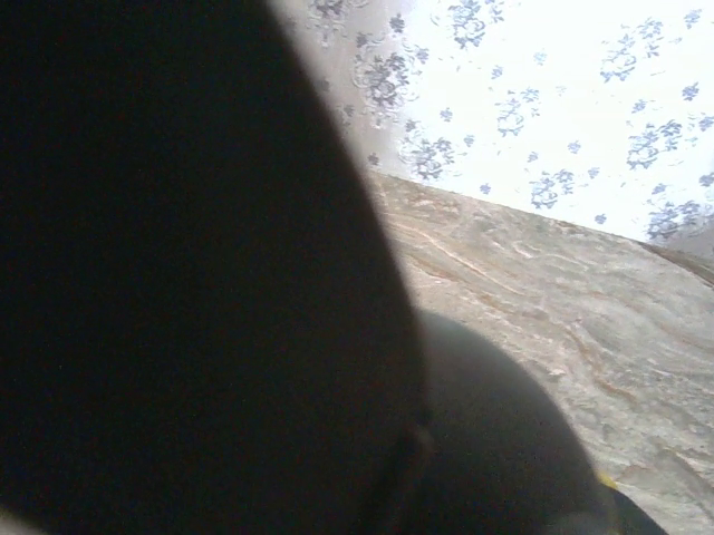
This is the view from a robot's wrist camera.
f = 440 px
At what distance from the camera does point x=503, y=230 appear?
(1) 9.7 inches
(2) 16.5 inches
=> (2) 16.5 inches
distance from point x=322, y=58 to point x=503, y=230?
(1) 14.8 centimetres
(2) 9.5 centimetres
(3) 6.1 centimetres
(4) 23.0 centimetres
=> (4) 23.0 centimetres
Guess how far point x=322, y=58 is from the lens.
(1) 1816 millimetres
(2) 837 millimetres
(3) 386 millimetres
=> (3) 386 millimetres
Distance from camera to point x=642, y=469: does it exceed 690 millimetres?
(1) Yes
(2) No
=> (2) No
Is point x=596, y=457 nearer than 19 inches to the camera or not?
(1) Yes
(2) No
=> (1) Yes
